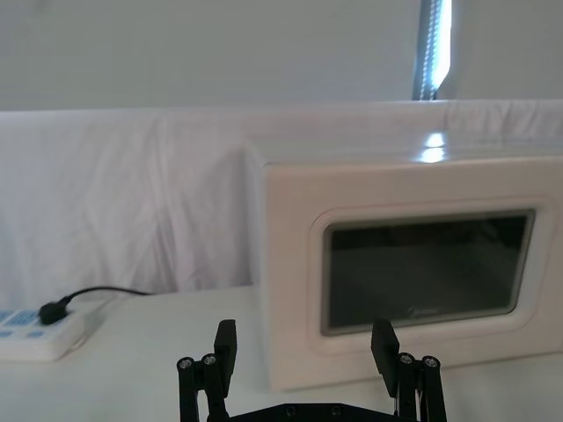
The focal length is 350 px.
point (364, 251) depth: 14 inches
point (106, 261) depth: 25 inches
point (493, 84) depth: 35 inches
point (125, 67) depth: 29 inches
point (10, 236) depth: 23 inches
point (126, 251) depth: 25 inches
